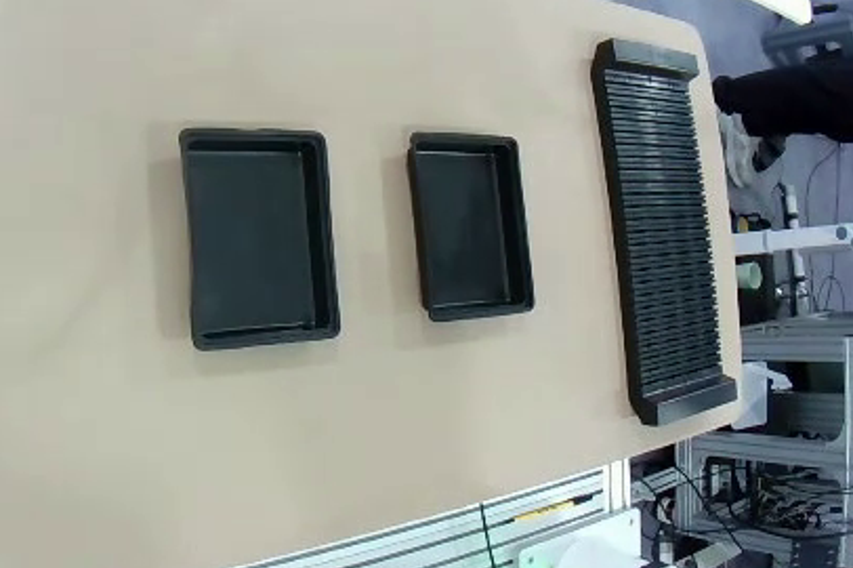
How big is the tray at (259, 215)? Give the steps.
Physical size ≈ 18.9 cm
Edges: (253, 131), (266, 343)
Size in the image = √((266 - 253)² + (343 - 131)²) = 212 px
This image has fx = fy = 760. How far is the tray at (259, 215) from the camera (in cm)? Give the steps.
Depth = focal length · physical size / size in the image = 760 · 18.9 / 212 = 67.8 cm
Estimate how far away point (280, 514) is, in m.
0.701
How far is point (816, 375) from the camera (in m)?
2.126
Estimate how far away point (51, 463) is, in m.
0.604
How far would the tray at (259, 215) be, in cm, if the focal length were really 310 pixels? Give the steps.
Depth = focal length · physical size / size in the image = 310 · 18.9 / 212 = 27.6 cm
